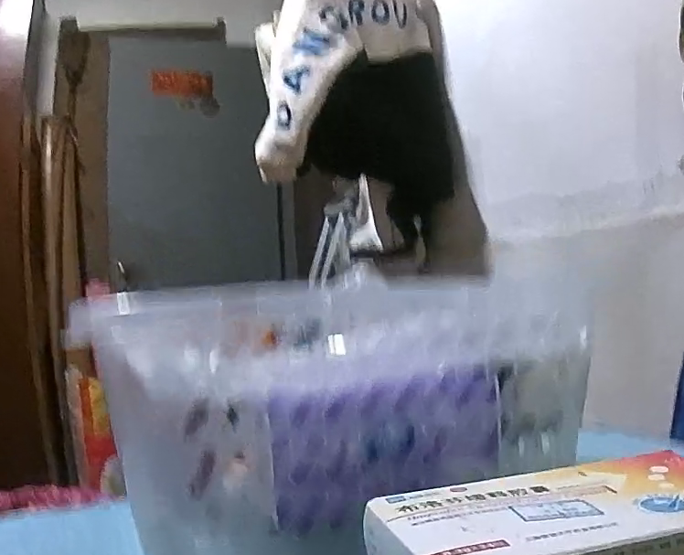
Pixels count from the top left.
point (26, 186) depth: 2.36 meters
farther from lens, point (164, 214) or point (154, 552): point (164, 214)
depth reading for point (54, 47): 2.81 meters
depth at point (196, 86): 2.82 meters
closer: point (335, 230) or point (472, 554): point (472, 554)
